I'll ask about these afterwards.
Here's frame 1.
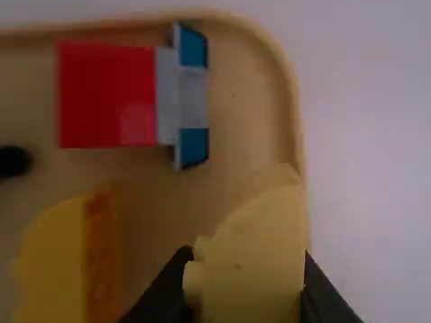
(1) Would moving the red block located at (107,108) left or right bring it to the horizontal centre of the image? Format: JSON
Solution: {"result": "right"}
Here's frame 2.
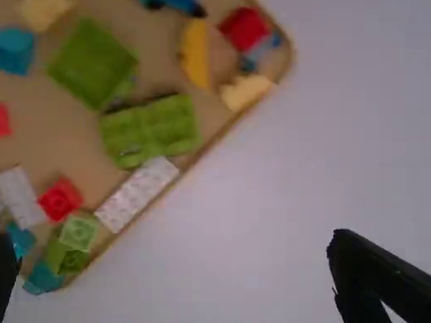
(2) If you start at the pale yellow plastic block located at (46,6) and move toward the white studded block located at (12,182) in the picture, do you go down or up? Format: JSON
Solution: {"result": "down"}
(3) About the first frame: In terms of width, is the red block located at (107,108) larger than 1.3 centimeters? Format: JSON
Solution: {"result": true}
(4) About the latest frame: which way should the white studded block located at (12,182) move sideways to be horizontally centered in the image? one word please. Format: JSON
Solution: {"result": "right"}
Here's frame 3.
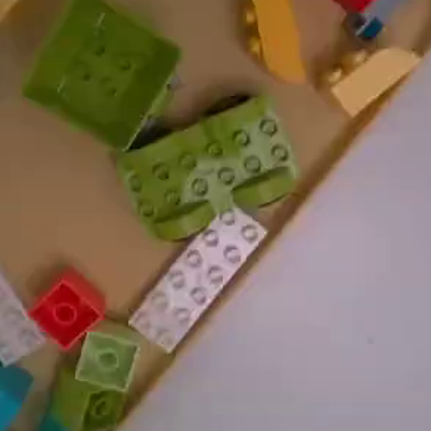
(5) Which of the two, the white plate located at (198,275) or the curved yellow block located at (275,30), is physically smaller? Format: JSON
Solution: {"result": "curved yellow block"}
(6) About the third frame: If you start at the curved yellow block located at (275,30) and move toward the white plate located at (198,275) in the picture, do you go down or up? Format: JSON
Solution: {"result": "down"}
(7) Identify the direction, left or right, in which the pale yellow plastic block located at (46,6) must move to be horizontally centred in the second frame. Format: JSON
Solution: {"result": "right"}
